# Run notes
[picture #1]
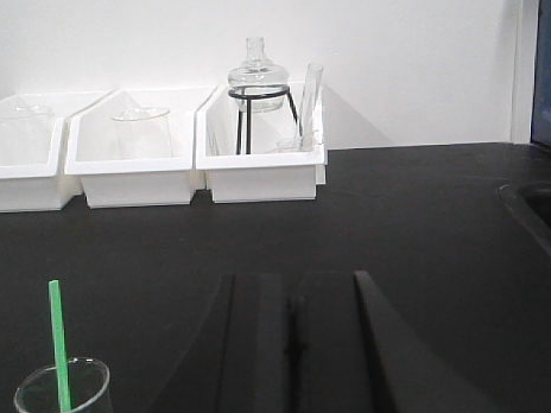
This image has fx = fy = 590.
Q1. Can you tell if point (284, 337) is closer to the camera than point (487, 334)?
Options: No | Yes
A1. Yes

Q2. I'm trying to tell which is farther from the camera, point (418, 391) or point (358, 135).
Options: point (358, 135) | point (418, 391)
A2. point (358, 135)

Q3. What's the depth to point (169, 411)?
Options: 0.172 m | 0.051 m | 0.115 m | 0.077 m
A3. 0.077 m

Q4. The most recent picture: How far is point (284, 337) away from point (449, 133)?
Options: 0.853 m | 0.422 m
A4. 0.853 m

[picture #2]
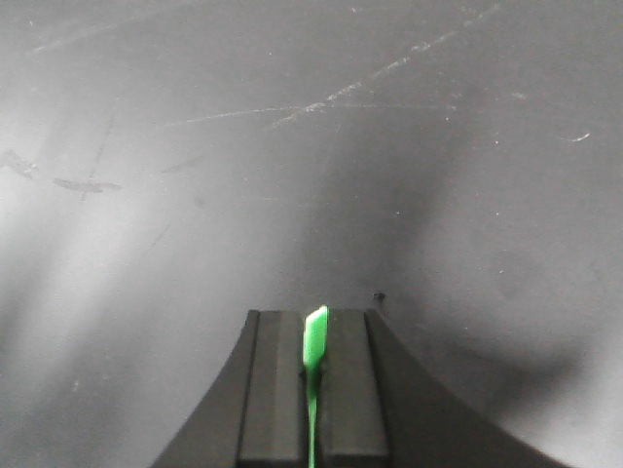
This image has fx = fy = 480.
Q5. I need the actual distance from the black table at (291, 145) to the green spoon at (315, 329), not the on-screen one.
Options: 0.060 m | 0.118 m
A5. 0.118 m

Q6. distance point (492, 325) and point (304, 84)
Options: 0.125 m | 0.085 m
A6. 0.125 m

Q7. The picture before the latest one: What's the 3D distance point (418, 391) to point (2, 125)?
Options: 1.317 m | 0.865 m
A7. 0.865 m

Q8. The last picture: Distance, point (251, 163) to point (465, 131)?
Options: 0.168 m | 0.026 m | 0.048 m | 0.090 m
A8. 0.090 m

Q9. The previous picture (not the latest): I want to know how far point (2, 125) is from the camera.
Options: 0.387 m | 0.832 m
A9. 0.832 m

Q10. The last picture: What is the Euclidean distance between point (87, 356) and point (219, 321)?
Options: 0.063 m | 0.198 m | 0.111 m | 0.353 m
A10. 0.063 m

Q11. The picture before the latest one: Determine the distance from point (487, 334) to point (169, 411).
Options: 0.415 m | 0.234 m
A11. 0.415 m

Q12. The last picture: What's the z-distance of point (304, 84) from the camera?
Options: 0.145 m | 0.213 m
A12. 0.213 m

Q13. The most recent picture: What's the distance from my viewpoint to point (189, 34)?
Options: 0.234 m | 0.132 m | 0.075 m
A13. 0.234 m

